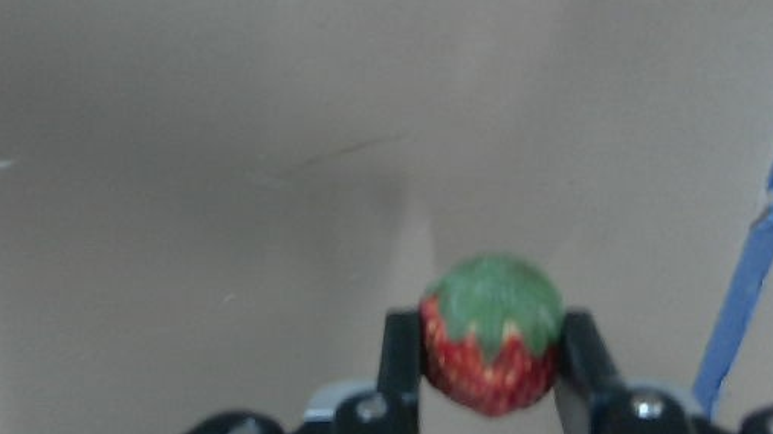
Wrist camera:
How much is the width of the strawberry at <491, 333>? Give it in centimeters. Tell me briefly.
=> I'd say 2.7 cm.
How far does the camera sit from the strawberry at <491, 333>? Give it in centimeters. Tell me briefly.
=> It's 13.9 cm away.
